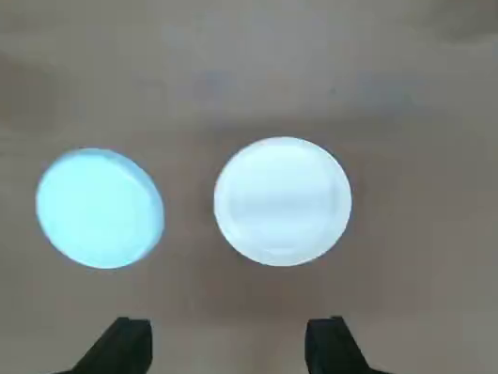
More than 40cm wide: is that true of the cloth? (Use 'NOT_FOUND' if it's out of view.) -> NOT_FOUND
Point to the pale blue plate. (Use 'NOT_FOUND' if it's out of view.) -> (101, 208)
